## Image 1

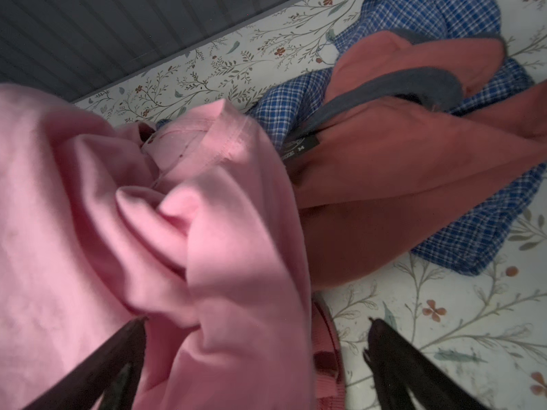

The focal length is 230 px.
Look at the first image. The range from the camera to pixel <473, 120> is 6.0 inches.
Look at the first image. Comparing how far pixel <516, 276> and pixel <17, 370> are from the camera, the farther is pixel <516, 276>.
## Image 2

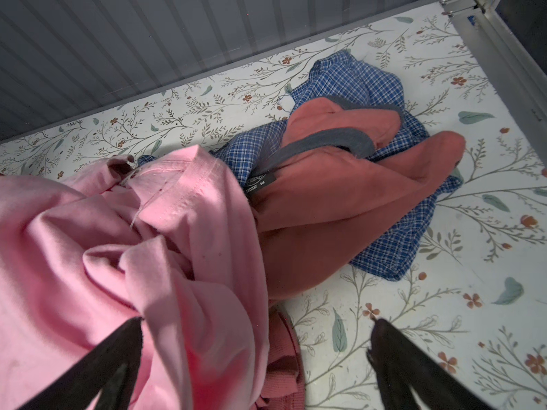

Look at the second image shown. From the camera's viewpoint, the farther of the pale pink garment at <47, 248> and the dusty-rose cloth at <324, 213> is the dusty-rose cloth.
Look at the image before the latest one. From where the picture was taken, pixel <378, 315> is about 7.7 inches away.
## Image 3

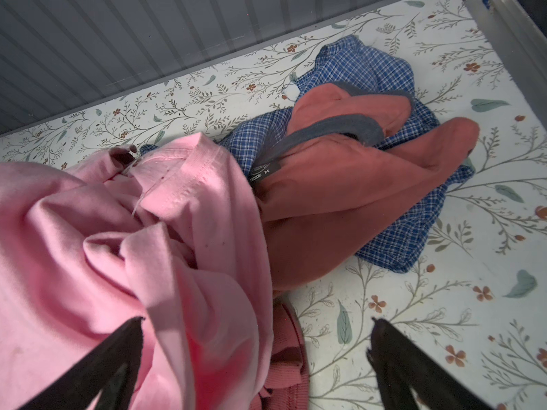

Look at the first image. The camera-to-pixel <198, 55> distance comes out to 15.6 inches.
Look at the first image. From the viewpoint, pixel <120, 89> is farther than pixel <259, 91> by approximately 5.6 inches.
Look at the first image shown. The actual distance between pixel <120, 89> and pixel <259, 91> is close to 13.6 inches.
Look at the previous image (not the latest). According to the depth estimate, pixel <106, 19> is 14.7 inches from the camera.
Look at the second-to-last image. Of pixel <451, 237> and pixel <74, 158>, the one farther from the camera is pixel <74, 158>.
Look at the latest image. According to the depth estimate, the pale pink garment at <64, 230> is 4.7 inches from the camera.
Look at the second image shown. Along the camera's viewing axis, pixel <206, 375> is 5.0 inches out.
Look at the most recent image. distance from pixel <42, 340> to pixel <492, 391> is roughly 11.8 inches
